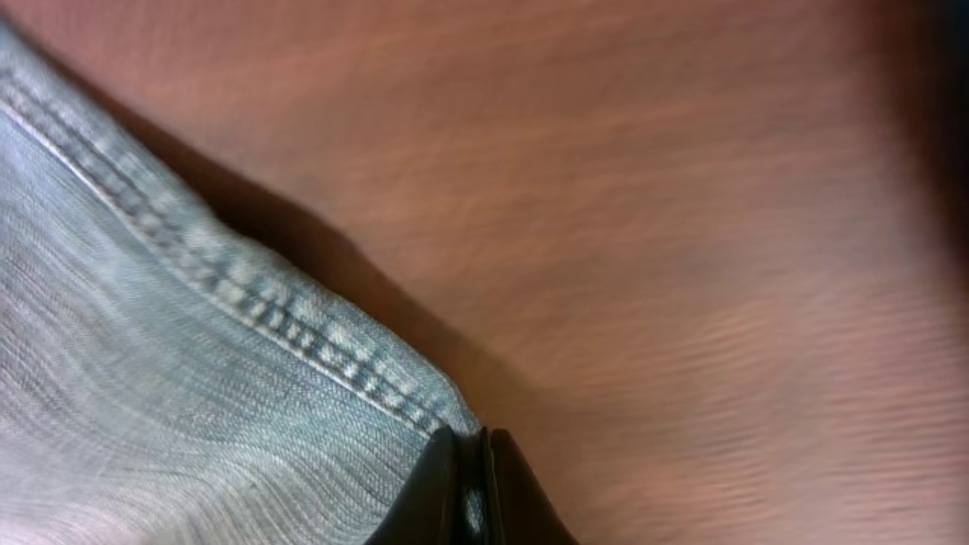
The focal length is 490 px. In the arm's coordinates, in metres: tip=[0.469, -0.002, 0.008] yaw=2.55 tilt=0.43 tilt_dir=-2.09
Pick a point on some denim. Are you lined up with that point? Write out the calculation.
Denim: at (223, 411)
Spot straight below the gripper: (481, 428)
Gap right in the image: about -0.059 m
Gap up in the image: about 0.003 m
Image right, in the arm's axes = (cos(yaw), sin(yaw)) = (cos(2.55), sin(2.55)) = (-0.830, 0.558)
Image up, in the arm's axes = (-sin(yaw), cos(yaw)) = (-0.558, -0.830)
Move = gap right * image right + gap up * image up = -0.059 * (-0.830, 0.558) + 0.003 * (-0.558, -0.830) = (0.047, -0.035) m
New position = tip + move = (0.469, -0.002) + (0.047, -0.035) = (0.516, -0.037) m
Distance to move = sqrt(0.047^2 + (-0.035)^2) = 0.059 m
Lined up (within 0.02 m)? 0.059 >= 0.02, so no
